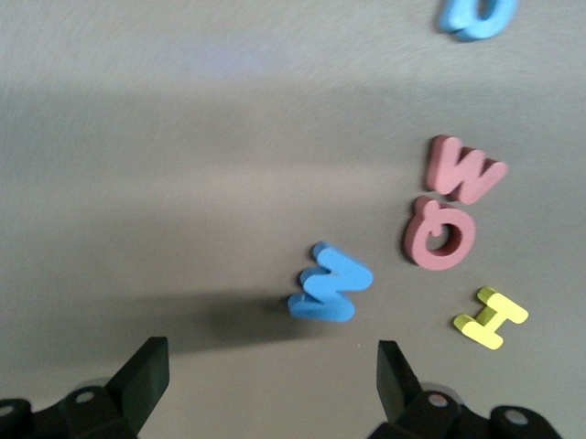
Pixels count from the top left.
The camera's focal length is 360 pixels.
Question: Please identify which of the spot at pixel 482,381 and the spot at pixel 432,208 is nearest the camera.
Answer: The spot at pixel 432,208.

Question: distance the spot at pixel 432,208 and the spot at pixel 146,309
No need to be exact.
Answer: About 14 centimeters, straight-line.

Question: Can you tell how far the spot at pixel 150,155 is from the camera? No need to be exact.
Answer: 14 centimeters from the camera.

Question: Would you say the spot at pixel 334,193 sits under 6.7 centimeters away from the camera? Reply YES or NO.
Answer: NO

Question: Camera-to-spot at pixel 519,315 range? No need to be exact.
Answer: Around 20 centimeters.

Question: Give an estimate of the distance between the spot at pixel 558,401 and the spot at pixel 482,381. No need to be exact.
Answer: Somewhere around 7 centimeters.

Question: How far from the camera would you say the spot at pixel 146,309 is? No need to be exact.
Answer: The camera is 16 centimeters from the spot at pixel 146,309.

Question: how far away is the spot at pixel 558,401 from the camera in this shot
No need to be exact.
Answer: It's roughly 25 centimeters from the lens.

